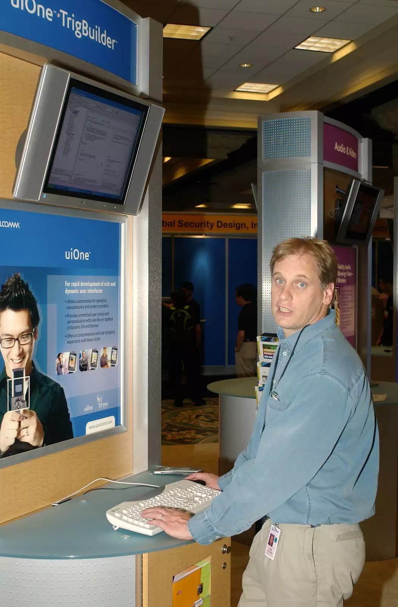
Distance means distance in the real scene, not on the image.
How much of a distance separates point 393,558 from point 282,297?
304 centimetres

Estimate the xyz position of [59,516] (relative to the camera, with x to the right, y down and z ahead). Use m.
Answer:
(-0.45, 0.68, 1.98)

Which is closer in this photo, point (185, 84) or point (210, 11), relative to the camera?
point (210, 11)

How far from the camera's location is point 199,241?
390 inches

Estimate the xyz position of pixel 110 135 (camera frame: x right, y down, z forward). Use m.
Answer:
(-0.29, -0.56, 2.07)

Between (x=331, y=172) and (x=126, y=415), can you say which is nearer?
(x=126, y=415)

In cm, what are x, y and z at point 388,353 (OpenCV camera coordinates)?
(251, 66, 824)

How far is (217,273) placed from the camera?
33.0 feet

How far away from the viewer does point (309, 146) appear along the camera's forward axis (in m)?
4.60

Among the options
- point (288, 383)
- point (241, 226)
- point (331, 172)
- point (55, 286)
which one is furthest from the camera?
point (241, 226)

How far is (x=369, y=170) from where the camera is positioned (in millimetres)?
5512

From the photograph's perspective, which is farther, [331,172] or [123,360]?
[331,172]

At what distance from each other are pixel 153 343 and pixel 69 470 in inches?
23.9

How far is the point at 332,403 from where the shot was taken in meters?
1.65

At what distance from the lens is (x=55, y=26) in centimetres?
201

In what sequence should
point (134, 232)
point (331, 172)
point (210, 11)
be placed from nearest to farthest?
point (134, 232), point (331, 172), point (210, 11)

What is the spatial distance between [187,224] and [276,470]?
27.4 ft

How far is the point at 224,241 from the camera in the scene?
33.0 feet

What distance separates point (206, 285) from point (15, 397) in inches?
319

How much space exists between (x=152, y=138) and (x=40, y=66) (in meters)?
0.45

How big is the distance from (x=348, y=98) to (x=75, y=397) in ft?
22.6

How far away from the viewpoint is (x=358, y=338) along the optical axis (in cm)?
551

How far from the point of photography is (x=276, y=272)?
6.30 ft
